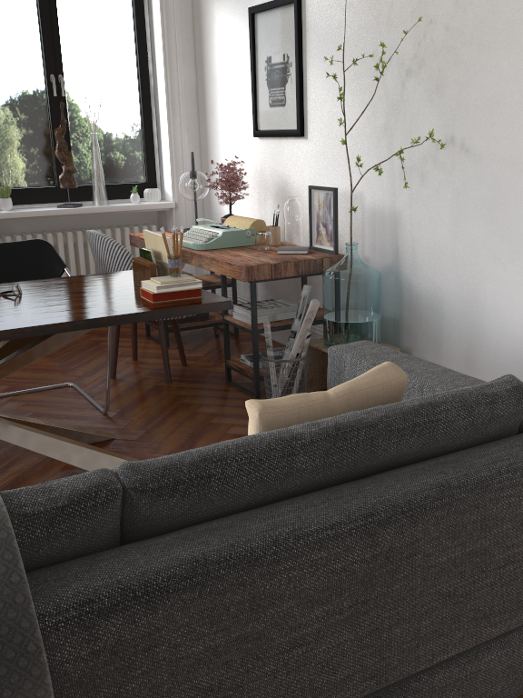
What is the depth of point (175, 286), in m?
3.39
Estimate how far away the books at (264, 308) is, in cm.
456.3
